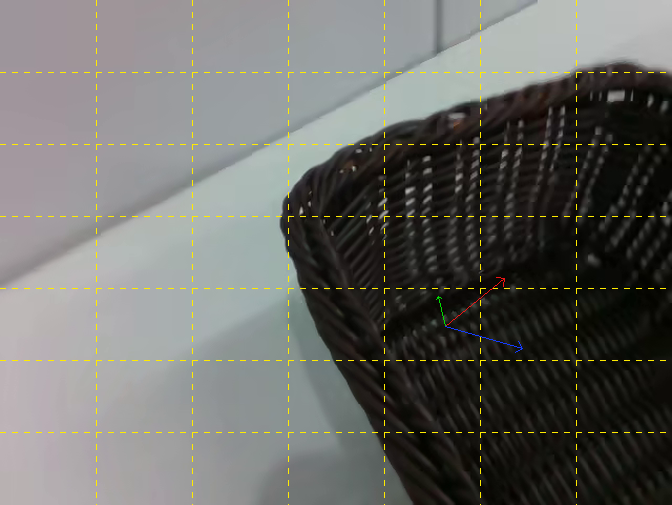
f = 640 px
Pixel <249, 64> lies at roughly 16.7 in from the camera.
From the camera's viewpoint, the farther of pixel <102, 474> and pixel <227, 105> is pixel <227, 105>.
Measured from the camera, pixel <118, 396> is 14.8 in away.
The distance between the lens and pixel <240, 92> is 17.1 in.
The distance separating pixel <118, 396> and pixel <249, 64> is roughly 8.9 in.
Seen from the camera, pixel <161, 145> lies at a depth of 16.9 in.
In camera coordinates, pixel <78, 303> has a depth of 16.5 in.
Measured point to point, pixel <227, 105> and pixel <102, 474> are 9.6 in apart.
